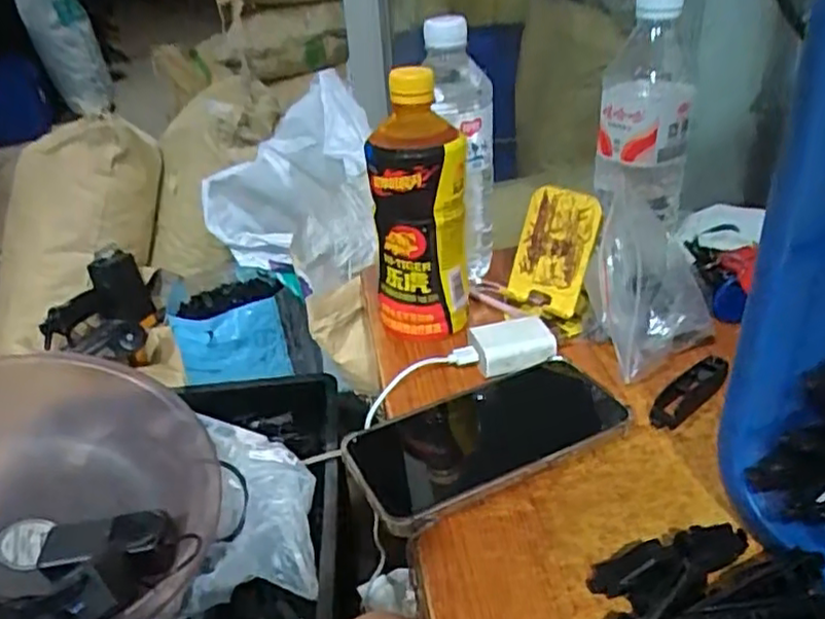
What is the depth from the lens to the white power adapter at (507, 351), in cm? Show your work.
Opposite edges: (477, 354), (554, 336)
Actual size across the line of sight ≈ 5.6 cm
Size in the image = √((554 - 477)² + (354 - 336)²) = 79 px
Focal length ≈ 690 px
Distance = focal length × actual size / size in the image = 690 × 5.6 / 79 = 48.9 cm
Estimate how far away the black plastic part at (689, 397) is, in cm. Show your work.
Opposite edges: (651, 424), (725, 359)
Actual size across the line of sight ≈ 6.4 cm
Size in the image = √((725 - 651)² + (424 - 359)²) = 98 px
Distance = focal length × actual size / size in the image = 690 × 6.4 / 98 = 45.1 cm
